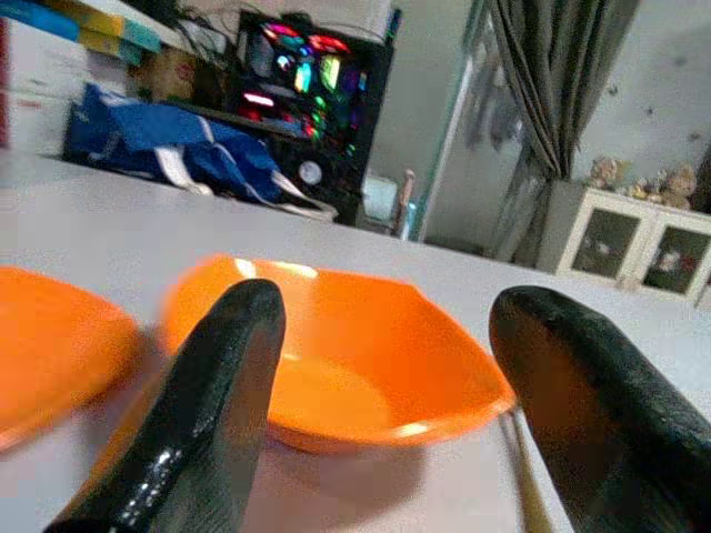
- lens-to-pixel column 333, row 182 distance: 1023 millimetres
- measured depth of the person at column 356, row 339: can't see any person
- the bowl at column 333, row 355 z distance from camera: 300 millimetres
